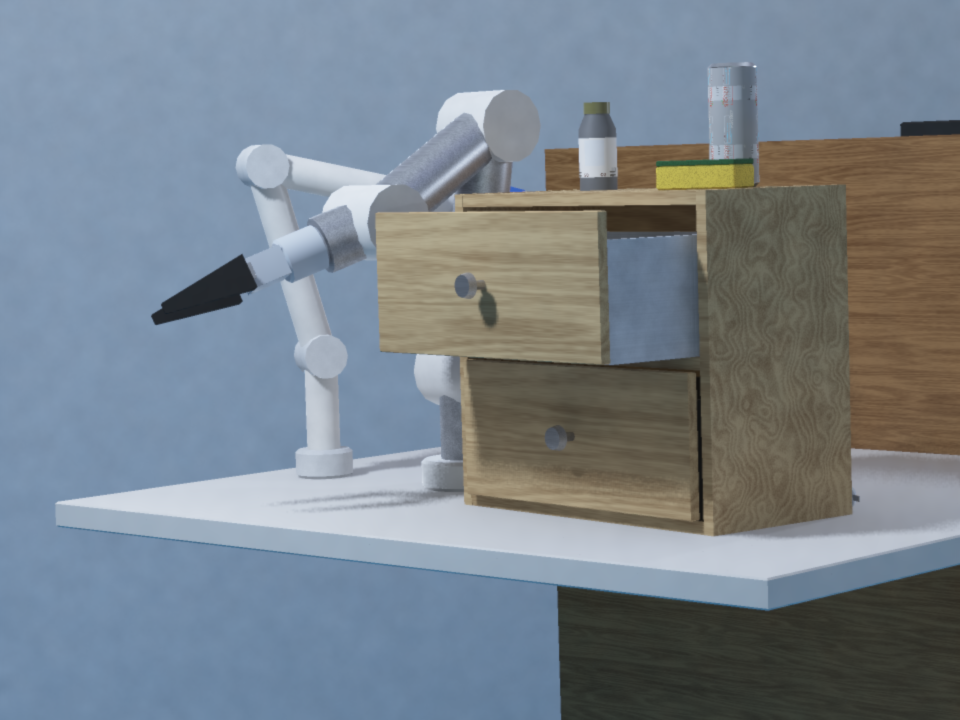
Query: distance camera the can at pixel <733, 112>
Result: 2.80 meters
Query: The spot at pixel <669, 182> and the can at pixel <733, 112>: distance?
Result: 0.11 meters
Query: I need to know which of the spot at pixel <471, 295> and the spot at pixel <9, 5> is farther from the camera.
Result: the spot at pixel <9, 5>
Query: What depth would a depth sensor at the camera report for the sponge at pixel <705, 174>?
Result: 2.74 meters
Query: Quick one: depth of the bottle at pixel <597, 148>?
Result: 2.92 meters
Query: Depth of the spot at pixel <457, 514> from the viewer?
Result: 2.88 meters
Query: I'm checking: the spot at pixel <569, 359> further than 1.2 meters from the camera? Reply YES or NO.
Result: YES
Query: For this image, is the spot at pixel <669, 182> less than 6.4 meters away from the camera? Reply YES or NO.
Result: YES
